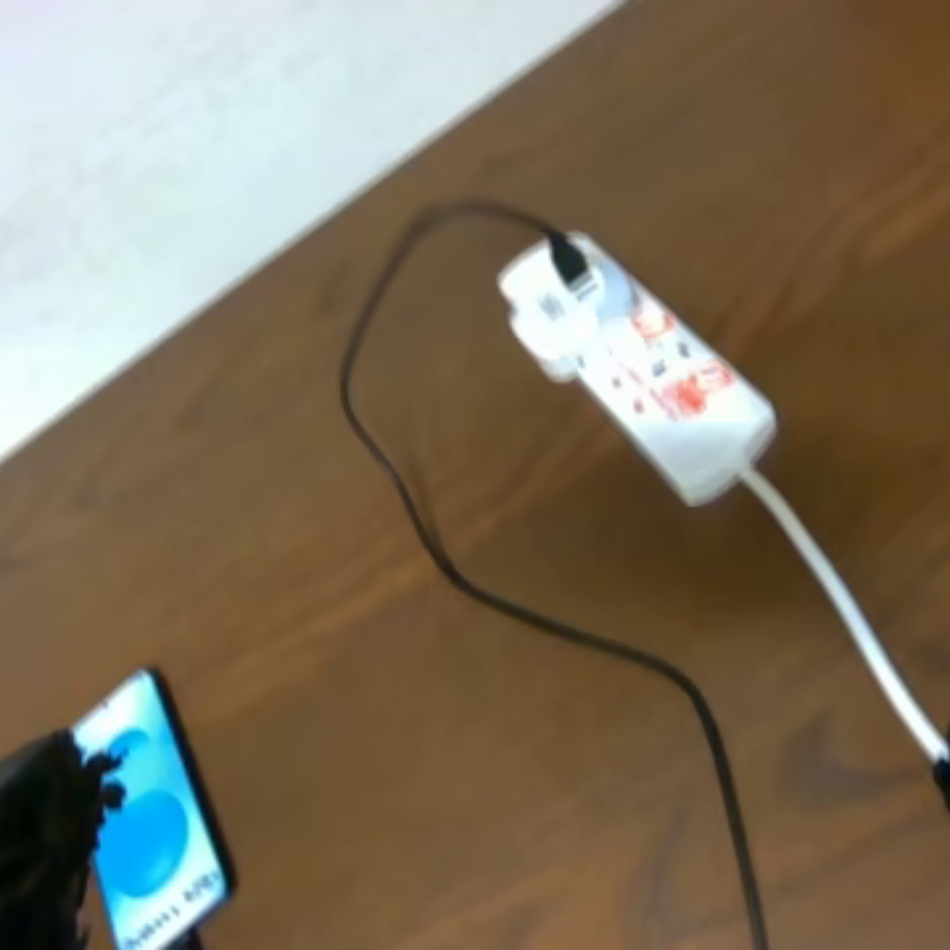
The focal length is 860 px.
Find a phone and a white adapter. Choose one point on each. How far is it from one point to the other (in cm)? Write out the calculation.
Phone: pixel (164, 869), depth ≈ 46.6 cm
White adapter: pixel (605, 339), depth ≈ 49.2 cm
Gap in the image plane ≈ 38.2 cm
Depth gap = 49.2 − 46.6 = 2.6 cm
Total distance = √(gap in the image plane² + depth gap²) = √(38.2² + 2.6²) = 38.3 cm
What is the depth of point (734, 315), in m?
0.512
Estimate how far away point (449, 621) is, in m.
0.481
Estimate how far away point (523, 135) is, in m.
0.669
